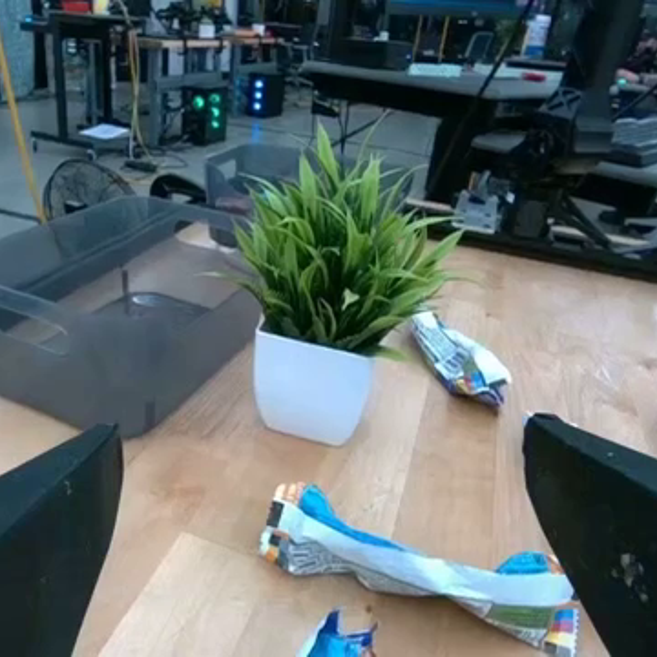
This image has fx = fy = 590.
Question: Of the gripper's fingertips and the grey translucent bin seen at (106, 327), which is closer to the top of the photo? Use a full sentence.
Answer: The grey translucent bin seen at (106, 327) is closer to the top edge than the gripper's fingertips.

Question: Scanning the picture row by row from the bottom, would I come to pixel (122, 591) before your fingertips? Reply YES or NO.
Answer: YES.

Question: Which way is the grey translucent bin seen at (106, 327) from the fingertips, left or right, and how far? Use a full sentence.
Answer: To line the gripper up with the grey translucent bin seen at (106, 327), it needs to move 89 millimetres to the left.

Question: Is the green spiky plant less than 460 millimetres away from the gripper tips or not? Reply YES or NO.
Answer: YES

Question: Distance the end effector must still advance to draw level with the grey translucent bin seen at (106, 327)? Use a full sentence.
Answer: Projected onto the approach axis, the distance from the fingertips to the grey translucent bin seen at (106, 327) comes to 180 millimetres.

